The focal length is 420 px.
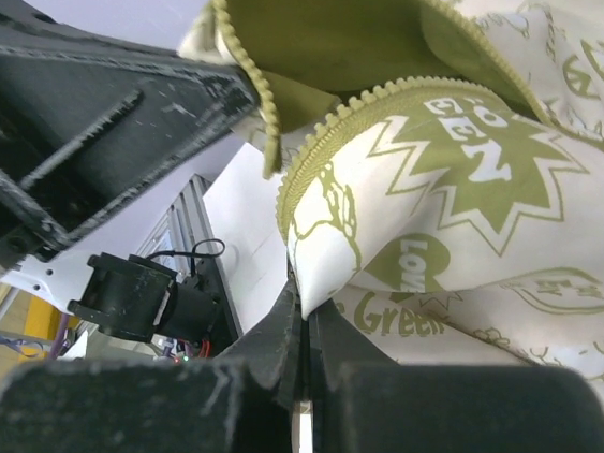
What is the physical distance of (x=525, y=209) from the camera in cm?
10.4

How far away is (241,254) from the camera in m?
0.519

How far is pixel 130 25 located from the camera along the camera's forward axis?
22.34 inches

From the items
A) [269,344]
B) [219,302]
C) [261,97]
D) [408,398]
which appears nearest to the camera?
[408,398]

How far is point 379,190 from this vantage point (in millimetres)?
103

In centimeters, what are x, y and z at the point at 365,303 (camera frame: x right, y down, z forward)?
(2.2, 2.6, 14.0)

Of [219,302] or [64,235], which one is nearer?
[64,235]

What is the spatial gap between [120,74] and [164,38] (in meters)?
0.529

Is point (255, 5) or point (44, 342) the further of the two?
point (44, 342)

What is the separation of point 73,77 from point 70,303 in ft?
1.094

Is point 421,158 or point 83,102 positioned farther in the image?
point 83,102

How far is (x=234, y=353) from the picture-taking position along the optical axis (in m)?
0.082

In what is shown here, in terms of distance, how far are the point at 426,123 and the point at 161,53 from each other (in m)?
0.083

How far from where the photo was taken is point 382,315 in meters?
0.143

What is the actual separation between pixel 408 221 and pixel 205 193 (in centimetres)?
59.5

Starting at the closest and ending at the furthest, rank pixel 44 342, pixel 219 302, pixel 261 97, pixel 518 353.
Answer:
pixel 261 97
pixel 518 353
pixel 219 302
pixel 44 342

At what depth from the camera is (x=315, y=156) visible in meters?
0.117

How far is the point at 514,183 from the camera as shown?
10.3 centimetres

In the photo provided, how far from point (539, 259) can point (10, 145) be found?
16.1cm

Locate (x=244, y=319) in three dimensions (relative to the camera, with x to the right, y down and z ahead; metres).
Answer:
(-0.064, 0.103, 0.463)

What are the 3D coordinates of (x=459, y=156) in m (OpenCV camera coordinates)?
(0.039, -0.017, 0.102)

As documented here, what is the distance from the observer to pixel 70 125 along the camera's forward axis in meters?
0.134

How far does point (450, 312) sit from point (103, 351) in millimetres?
695
